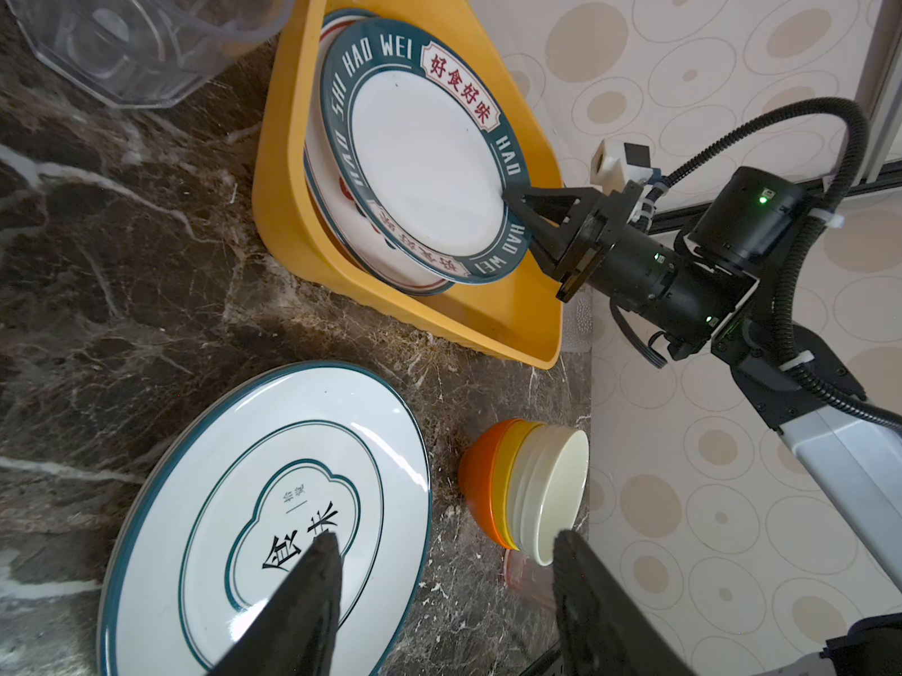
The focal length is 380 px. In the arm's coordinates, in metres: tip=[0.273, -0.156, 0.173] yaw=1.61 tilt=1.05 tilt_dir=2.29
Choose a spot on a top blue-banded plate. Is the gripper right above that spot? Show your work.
Top blue-banded plate: pixel (301, 458)
Going straight down, the gripper lands at: (193, 477)
Offset right in the image ≈ 0.063 m
Offset up in the image ≈ -0.001 m
Image right, in the arm's axes = (cos(yaw), sin(yaw)) = (cos(1.61), sin(1.61)) = (-0.039, 0.999)
Image up, in the arm's axes = (-sin(yaw), cos(yaw)) = (-0.999, -0.039)
Move = offset right × image right + offset up × image up = 0.063 × (-0.039, 0.999) + (-0.001) × (-0.999, -0.039) = (-0.001, 0.063) m
Target = tip + move = (0.273, -0.156) + (-0.001, 0.063) = (0.272, -0.093) m
Distance to move = √((-0.001)² + 0.063²) = 0.063 m
Lined up (within 0.02 m)? 0.063 ≥ 0.02, so no
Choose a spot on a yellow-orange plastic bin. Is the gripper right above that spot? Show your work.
Yellow-orange plastic bin: pixel (504, 318)
Going straight down, the gripper lands at: (193, 477)
Offset right in the image ≈ 0.339 m
Offset up in the image ≈ 0.115 m
Image right, in the arm's axes = (cos(yaw), sin(yaw)) = (cos(1.61), sin(1.61)) = (-0.039, 0.999)
Image up, in the arm's axes = (-sin(yaw), cos(yaw)) = (-0.999, -0.039)
Move = offset right × image right + offset up × image up = 0.339 × (-0.039, 0.999) + 0.115 × (-0.999, -0.039) = (-0.128, 0.334) m
Target = tip + move = (0.273, -0.156) + (-0.128, 0.334) = (0.145, 0.178) m
Distance to move = √((-0.128)² + 0.334²) = 0.358 m
Lined up (within 0.02 m)? 0.358 ≥ 0.02, so no
